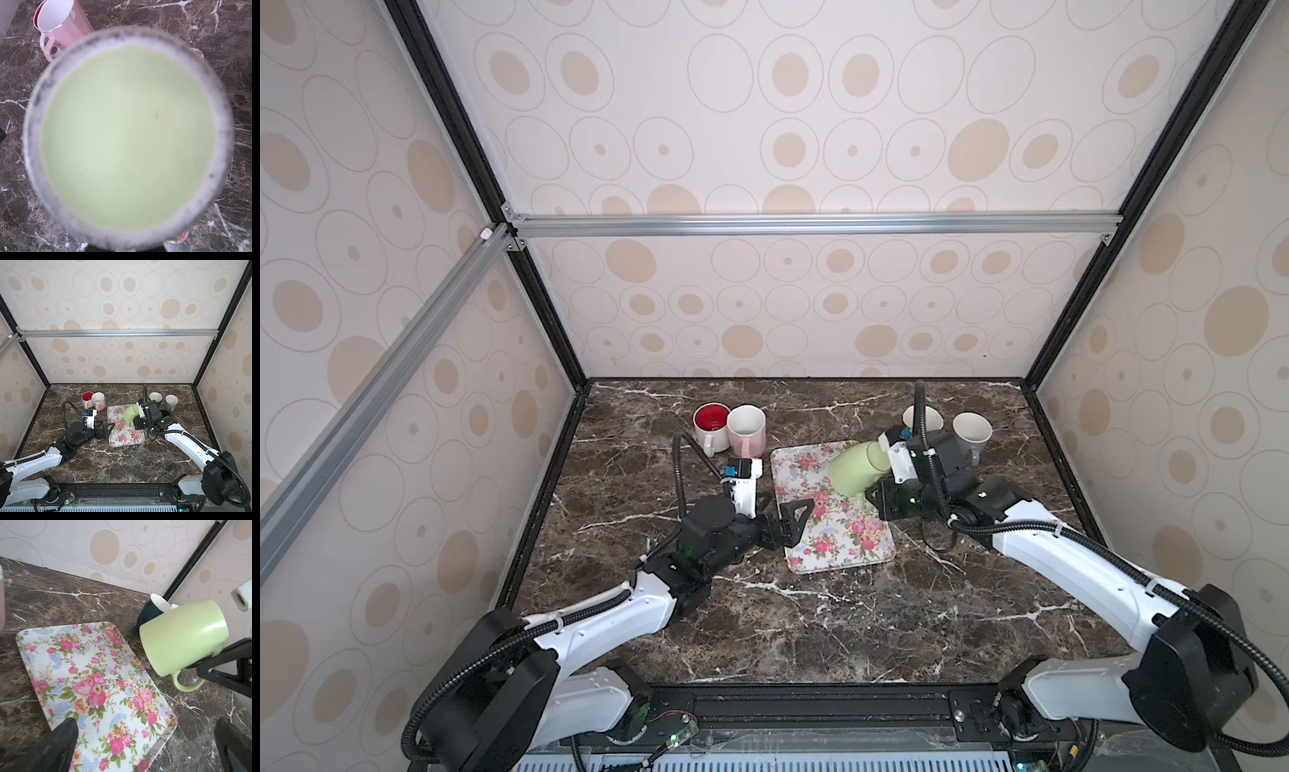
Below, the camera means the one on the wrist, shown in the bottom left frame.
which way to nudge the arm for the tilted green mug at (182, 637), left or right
Right, I think.

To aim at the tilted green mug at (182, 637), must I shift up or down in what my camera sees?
Up, toward the tilted green mug at (182, 637).

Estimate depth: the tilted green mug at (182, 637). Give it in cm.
Its depth is about 18.1 cm.

